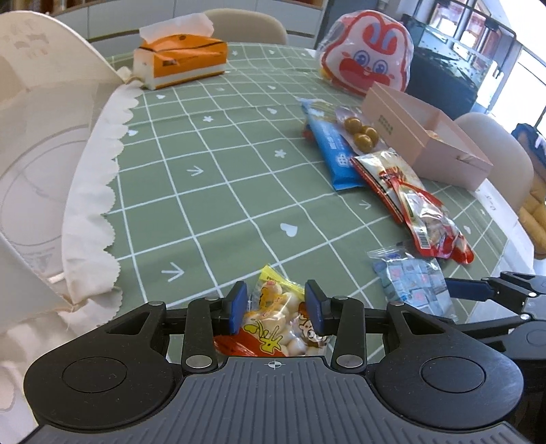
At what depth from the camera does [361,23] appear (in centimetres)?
38.0

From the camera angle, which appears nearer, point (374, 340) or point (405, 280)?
point (374, 340)

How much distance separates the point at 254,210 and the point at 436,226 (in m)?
0.186

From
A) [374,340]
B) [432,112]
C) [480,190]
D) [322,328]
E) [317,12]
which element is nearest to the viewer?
[322,328]

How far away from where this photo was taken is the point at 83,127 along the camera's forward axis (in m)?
0.255

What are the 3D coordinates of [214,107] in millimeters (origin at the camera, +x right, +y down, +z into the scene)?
(-84, -166, 327)

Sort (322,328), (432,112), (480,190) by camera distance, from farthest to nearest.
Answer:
(432,112), (480,190), (322,328)

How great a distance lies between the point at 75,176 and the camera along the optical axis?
0.174m

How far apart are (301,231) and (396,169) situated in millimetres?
151

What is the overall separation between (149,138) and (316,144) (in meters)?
0.203

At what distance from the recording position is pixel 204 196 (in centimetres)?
21.9

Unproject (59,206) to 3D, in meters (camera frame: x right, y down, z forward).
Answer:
(-0.203, -0.018, 0.179)

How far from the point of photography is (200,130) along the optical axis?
28.4 cm

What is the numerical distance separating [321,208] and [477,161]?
0.313 m

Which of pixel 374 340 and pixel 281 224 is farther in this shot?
pixel 281 224

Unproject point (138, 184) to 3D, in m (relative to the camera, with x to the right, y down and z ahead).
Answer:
(-0.125, -0.038, 0.211)

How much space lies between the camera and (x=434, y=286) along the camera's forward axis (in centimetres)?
19.0

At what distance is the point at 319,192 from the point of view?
0.253m

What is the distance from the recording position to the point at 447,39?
1429 millimetres

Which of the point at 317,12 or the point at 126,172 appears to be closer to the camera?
the point at 126,172

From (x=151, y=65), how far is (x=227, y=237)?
1.046 feet

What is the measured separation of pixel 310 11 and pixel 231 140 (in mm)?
1416

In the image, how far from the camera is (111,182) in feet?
0.667
